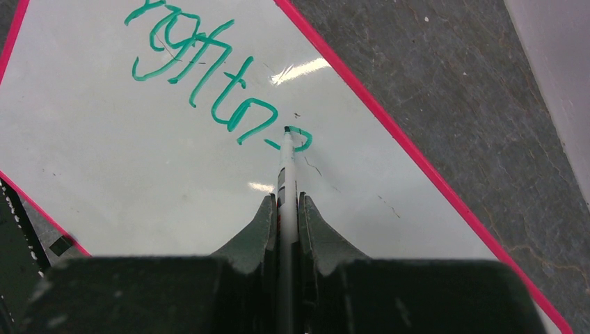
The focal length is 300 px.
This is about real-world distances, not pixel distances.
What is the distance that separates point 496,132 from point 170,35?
466 mm

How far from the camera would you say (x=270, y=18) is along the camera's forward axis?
164mm

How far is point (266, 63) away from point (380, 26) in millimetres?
311

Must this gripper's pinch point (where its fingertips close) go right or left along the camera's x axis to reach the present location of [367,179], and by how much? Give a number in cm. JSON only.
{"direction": "right", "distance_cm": 4.7}

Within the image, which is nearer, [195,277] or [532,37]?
[195,277]

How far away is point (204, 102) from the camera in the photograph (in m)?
0.194

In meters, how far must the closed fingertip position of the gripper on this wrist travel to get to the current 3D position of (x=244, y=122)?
0.069

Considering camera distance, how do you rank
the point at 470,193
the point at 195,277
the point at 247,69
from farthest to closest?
1. the point at 470,193
2. the point at 247,69
3. the point at 195,277

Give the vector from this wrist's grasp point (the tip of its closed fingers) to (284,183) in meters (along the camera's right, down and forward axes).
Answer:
(-0.003, -0.010, -0.007)

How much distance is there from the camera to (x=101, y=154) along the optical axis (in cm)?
23.6

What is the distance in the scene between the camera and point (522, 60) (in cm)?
47.1

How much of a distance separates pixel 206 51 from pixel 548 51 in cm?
54.9

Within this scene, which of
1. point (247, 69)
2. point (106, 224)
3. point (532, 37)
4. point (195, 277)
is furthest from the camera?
point (532, 37)

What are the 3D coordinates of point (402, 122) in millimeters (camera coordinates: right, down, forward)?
(150, -63, 414)

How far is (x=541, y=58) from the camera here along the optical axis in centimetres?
47.9

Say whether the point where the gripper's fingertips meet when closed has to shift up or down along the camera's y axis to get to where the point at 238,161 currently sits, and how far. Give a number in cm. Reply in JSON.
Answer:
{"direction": "up", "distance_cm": 2.2}

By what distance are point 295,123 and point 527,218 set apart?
0.456m

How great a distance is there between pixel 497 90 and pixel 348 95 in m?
0.408

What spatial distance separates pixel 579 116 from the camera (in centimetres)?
46.6

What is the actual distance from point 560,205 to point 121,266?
2.036 ft

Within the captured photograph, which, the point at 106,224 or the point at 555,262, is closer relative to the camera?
the point at 106,224

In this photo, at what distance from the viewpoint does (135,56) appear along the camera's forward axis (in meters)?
0.195

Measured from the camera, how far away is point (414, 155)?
0.173 metres

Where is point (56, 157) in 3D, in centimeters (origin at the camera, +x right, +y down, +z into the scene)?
(-20.1, -0.9, 25.2)

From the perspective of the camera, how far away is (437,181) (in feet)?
0.576

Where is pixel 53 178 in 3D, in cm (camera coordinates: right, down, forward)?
(-21.2, 0.9, 26.3)
